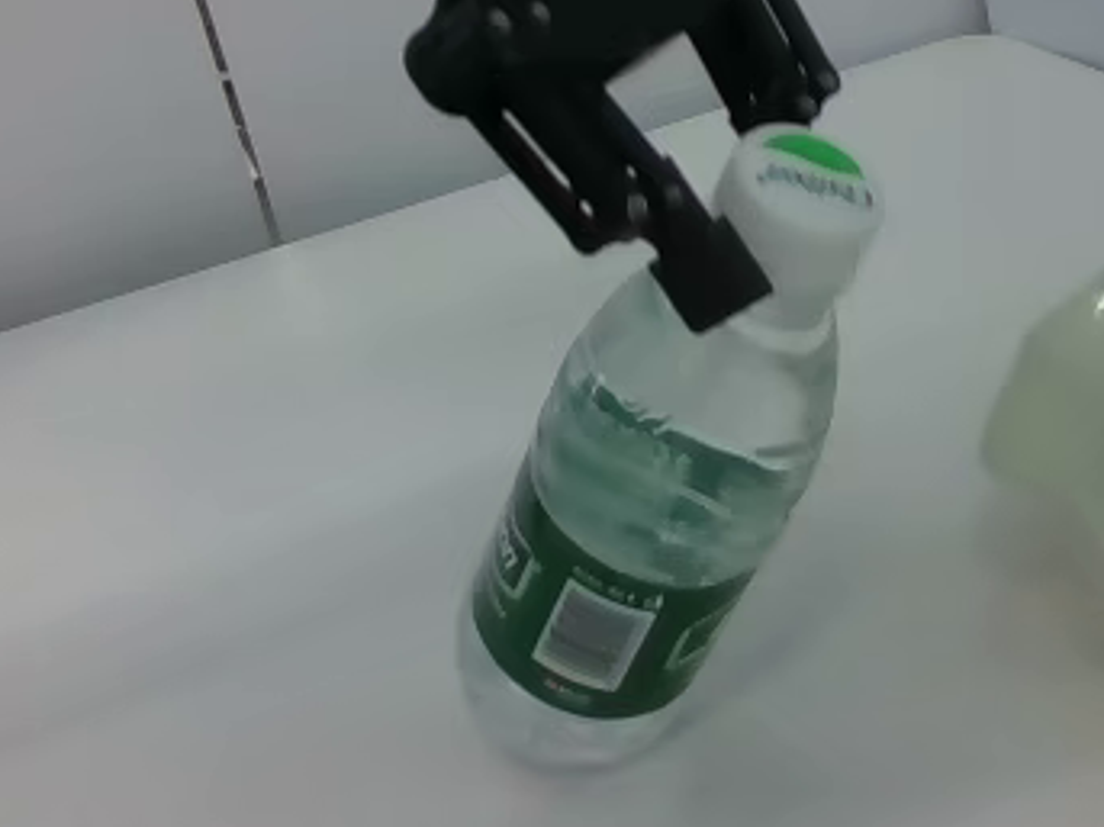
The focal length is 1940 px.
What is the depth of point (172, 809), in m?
0.503
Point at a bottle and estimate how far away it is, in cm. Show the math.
Position in the image: (677, 445)
Edge pixels: (555, 384), (789, 514)
Size in pixels = sqrt((789 - 555)**2 + (514 - 384)**2) = 268 px
Physical size ~ 5.9 cm
Distance = focal length * physical size / size in pixels = 1940 * 5.9 / 268 = 42.7 cm
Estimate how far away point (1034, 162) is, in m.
0.791
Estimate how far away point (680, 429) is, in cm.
41.1
